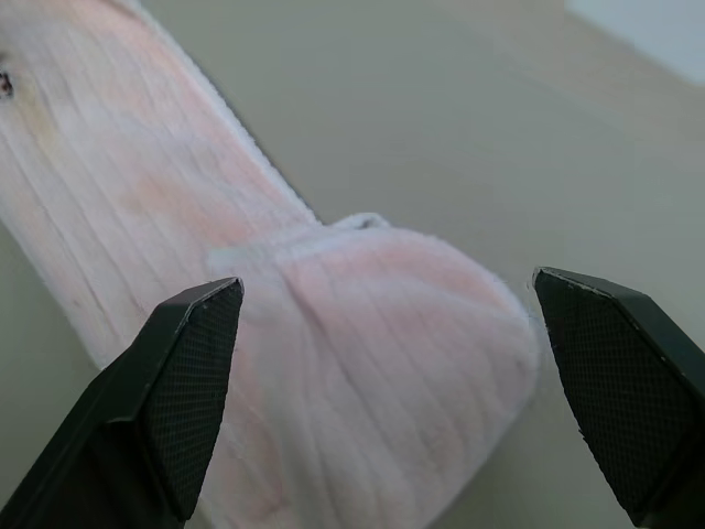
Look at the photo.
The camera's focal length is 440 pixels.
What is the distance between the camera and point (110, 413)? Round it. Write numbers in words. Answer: two inches
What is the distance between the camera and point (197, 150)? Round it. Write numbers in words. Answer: nine inches
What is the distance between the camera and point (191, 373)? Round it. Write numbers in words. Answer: three inches
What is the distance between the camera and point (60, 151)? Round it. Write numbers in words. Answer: eight inches
